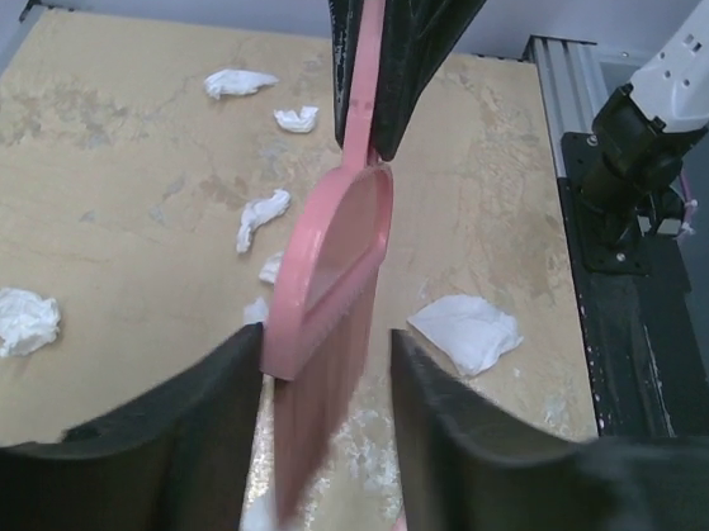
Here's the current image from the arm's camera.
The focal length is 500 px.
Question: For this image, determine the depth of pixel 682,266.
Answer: 53.6 cm.

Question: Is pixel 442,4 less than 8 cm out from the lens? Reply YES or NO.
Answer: NO.

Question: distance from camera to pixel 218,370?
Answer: 10.5 cm.

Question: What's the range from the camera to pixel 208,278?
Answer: 49.6 cm.

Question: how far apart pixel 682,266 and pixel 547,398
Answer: 23.0 cm.

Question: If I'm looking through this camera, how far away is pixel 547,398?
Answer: 46.1 cm.

